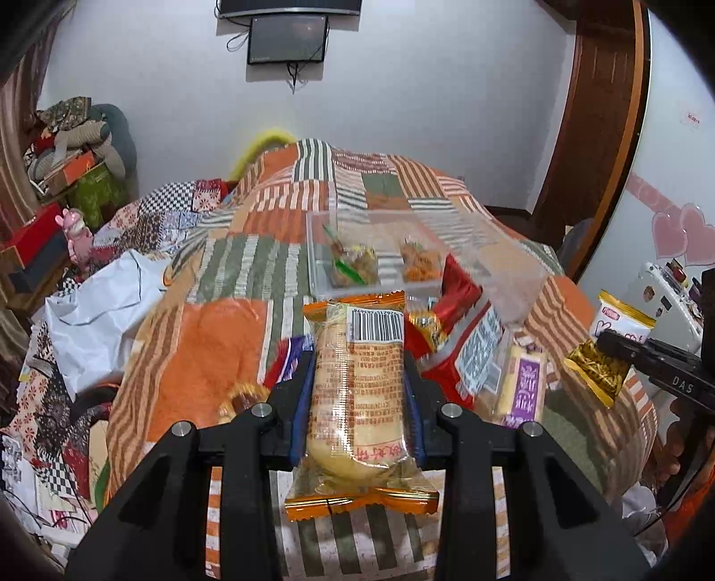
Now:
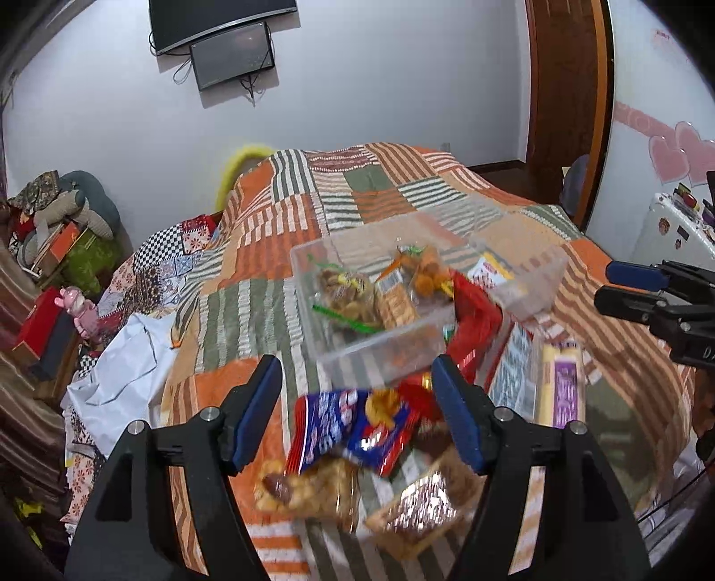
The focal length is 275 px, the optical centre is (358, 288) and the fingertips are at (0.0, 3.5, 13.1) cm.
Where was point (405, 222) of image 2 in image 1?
[407, 228]
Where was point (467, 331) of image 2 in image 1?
[450, 295]
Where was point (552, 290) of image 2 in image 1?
[527, 307]
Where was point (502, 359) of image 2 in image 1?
[476, 328]
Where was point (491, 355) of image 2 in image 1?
[468, 318]
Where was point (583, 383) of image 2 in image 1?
[544, 385]
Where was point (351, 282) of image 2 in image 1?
[365, 250]
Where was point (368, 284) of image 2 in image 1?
[375, 257]
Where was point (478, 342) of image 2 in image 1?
[459, 302]
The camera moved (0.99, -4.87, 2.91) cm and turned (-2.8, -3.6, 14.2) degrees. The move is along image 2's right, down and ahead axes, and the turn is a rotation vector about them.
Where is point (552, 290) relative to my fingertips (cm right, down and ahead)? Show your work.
Same point in image 1: (527, 307)
Lens distortion: too large to triangulate
Depth ≈ 23.9 cm
Right of the camera ≈ 20.6 cm
Down from the camera ≈ 0.2 cm
From the fingertips = (right, down, depth) − fingertips = (20.6, 0.2, 23.9) − (0.0, 3.5, 13.1) = (20.6, -3.3, 10.8) cm
Would the fingertips close on that exact spot? no
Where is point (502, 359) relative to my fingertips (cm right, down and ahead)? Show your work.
Same point in image 1: (476, 328)
Lens distortion: too large to triangulate
Depth ≈ 15.2 cm
Right of the camera ≈ 9.1 cm
Down from the camera ≈ 4.4 cm
From the fingertips = (right, down, depth) − fingertips = (9.1, 4.4, 15.2) − (0.0, 3.5, 13.1) = (9.1, 0.9, 2.1) cm
Would the fingertips close on that exact spot? no
